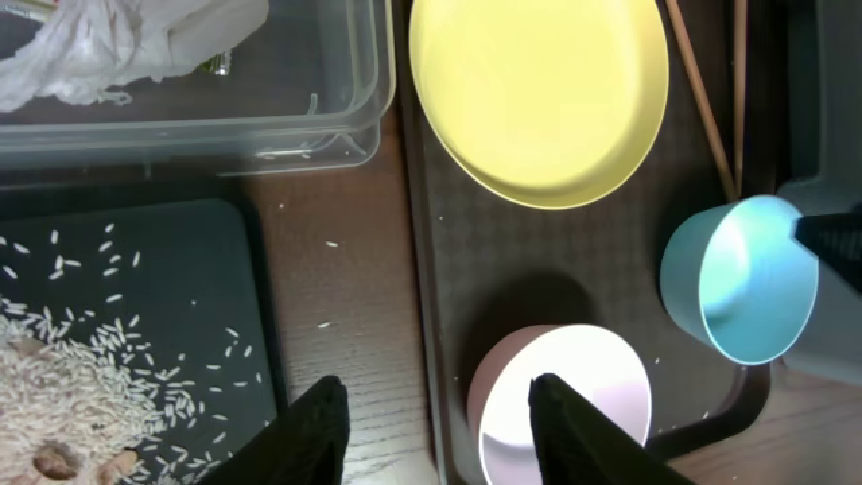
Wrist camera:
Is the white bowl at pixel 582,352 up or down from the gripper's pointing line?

It's down.

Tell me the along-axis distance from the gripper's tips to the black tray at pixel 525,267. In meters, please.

About 0.19 m.

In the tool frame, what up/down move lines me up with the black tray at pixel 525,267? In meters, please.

It's 0.07 m down.

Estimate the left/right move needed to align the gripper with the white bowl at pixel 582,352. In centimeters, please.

About 10 cm right, I think.

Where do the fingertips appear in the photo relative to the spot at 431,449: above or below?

In the photo, the fingertips are above the spot at 431,449.

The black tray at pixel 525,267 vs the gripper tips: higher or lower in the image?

The black tray at pixel 525,267 is higher in the image.

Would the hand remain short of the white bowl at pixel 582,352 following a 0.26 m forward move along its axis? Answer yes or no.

no

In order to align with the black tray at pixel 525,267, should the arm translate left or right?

It's right for the black tray at pixel 525,267.

